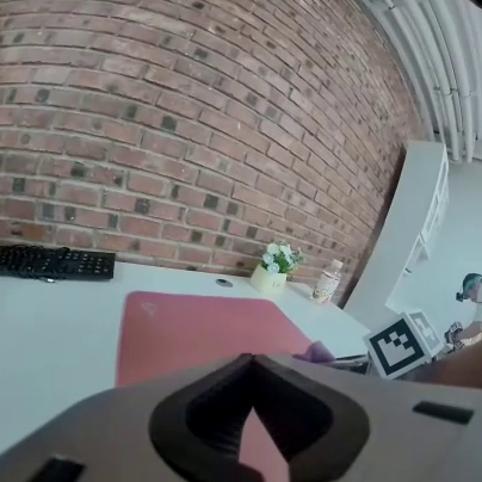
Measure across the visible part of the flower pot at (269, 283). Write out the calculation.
Actual size: about 11.2 cm
Edges: (252, 277), (283, 287)
Size in pixels = sqrt((283 - 252)^2 + (287 - 277)^2) = 33 px
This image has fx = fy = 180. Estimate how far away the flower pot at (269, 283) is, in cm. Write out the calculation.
Distance = focal length * actual size / size in pixels = 180 * 11.2 / 33 = 61.1 cm
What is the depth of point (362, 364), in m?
0.20
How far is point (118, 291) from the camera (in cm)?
33.9
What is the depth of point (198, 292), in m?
0.46
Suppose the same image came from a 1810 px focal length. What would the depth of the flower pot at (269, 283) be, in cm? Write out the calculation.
Distance = focal length * actual size / size in pixels = 1810 * 11.2 / 33 = 614.3 cm
